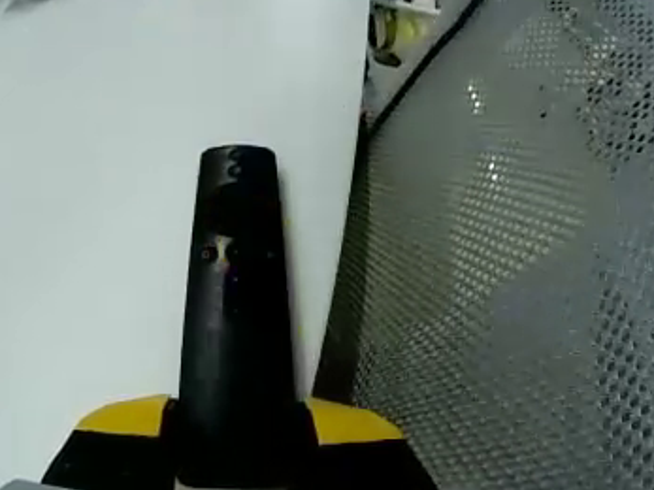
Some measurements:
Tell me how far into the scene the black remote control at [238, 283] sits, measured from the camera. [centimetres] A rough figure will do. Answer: approx. 13 cm
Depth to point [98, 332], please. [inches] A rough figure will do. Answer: approx. 5 in
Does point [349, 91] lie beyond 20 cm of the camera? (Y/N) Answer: Y
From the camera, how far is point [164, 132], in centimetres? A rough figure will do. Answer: approx. 21 cm
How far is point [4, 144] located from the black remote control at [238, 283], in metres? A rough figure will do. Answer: approx. 0.19 m
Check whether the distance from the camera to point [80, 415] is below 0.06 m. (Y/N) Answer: N
